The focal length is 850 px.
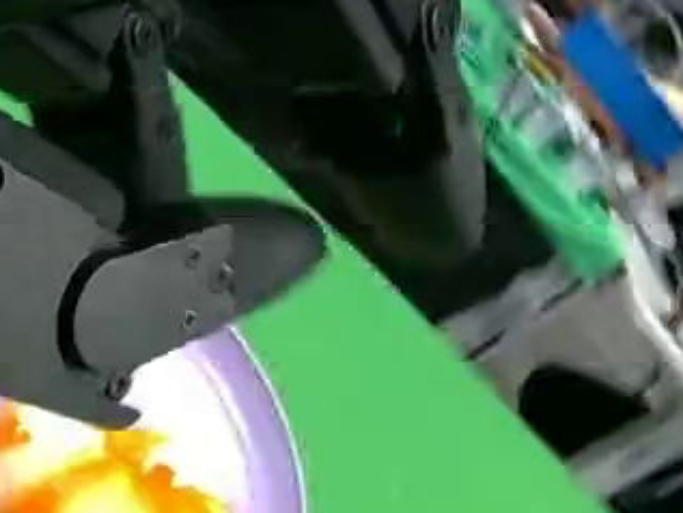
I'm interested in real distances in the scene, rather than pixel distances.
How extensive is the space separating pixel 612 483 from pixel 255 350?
100.7cm

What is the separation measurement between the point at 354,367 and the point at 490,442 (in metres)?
0.16

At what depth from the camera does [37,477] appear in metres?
0.29

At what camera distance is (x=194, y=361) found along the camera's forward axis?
42.3 cm

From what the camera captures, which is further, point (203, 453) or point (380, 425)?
point (380, 425)

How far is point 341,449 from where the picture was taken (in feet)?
1.64

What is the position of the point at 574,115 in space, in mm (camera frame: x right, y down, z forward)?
(316, -193, 1143)

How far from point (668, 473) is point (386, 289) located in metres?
0.86

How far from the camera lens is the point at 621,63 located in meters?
1.10

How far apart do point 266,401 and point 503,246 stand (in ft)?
2.49

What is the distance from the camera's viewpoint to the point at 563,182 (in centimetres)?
111.2

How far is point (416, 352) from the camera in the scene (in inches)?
26.11

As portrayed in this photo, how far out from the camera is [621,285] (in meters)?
1.17

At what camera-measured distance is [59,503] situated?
0.938ft

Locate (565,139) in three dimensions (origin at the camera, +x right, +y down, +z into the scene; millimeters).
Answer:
(303, -160, 1141)

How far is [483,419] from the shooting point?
682mm

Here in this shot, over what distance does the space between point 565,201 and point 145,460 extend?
32.58 inches

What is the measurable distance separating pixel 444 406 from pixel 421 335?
70mm

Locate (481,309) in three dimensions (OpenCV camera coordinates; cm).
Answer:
(19.2, 7.1, 118.5)
